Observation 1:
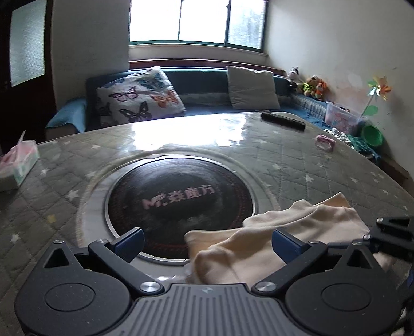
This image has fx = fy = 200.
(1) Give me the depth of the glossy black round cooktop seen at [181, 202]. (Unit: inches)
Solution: 11.5
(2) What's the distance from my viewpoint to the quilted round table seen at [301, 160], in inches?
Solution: 17.0
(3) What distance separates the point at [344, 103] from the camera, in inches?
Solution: 68.1
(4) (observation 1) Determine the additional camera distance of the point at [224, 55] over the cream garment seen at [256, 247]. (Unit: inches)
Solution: 88.5
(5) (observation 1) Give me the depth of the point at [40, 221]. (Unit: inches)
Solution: 8.5
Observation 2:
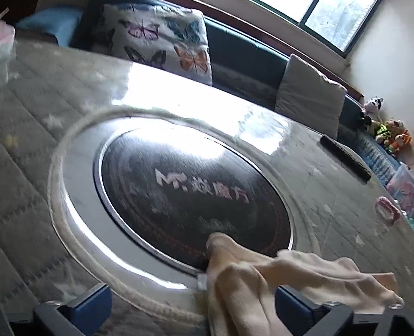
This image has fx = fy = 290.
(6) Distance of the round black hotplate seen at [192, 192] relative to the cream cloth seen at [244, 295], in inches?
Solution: 5.2
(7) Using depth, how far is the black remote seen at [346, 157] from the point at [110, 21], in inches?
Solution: 51.4
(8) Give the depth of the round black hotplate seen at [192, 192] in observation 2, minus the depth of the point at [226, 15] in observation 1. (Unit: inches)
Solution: -75.6
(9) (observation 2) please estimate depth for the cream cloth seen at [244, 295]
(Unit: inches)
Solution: 7.7
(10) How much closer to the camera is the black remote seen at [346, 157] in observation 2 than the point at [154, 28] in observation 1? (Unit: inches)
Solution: 52.8
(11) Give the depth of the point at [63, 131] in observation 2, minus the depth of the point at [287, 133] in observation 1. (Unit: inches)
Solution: -11.1
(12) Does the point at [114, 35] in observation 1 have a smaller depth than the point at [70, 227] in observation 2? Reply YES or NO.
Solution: NO
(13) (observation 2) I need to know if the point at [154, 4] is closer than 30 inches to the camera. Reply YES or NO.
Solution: NO
